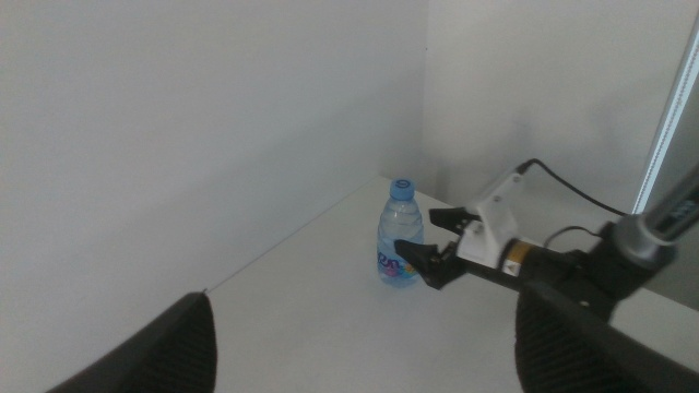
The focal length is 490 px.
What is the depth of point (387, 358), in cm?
63.8
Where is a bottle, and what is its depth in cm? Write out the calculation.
Position in the image: (399, 236)
Edge pixels: (377, 233), (423, 233)
Size in the image = 423 − 377 = 46 px
Actual size ≈ 6.2 cm
Depth = focal length × actual size / size in the image = 490 × 6.2 / 46 = 66.0 cm
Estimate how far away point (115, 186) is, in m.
0.570
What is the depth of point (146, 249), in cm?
64.7
